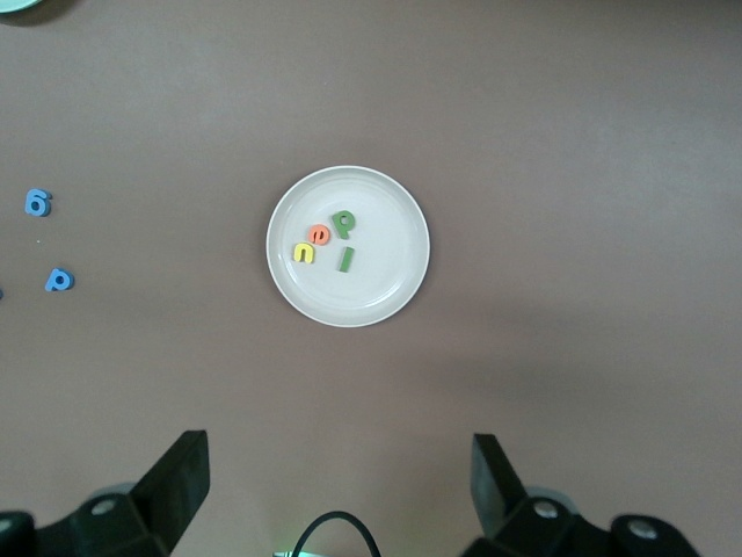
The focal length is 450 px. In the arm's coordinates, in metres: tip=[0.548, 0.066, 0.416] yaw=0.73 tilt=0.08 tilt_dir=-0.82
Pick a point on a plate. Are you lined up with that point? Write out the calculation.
Plate: at (351, 281)
Where the gripper would land: (361, 263)
Offset right in the image: about -0.013 m
Offset up in the image: about -0.023 m
Image right, in the arm's axes = (cos(yaw), sin(yaw)) = (cos(0.73), sin(0.73)) = (0.745, 0.667)
Image up, in the arm's axes = (-sin(yaw), cos(yaw)) = (-0.667, 0.745)
Move = offset right * image right + offset up * image up = -0.013 * (0.745, 0.667) + (-0.023) * (-0.667, 0.745) = (0.006, -0.026) m
Goal = tip + move = (0.548, 0.066) + (0.006, -0.026) = (0.554, 0.040) m
Distance to move = sqrt(0.006^2 + (-0.026)^2) = 0.027 m
Lined up (within 0.02 m)? 0.027 >= 0.02, so no
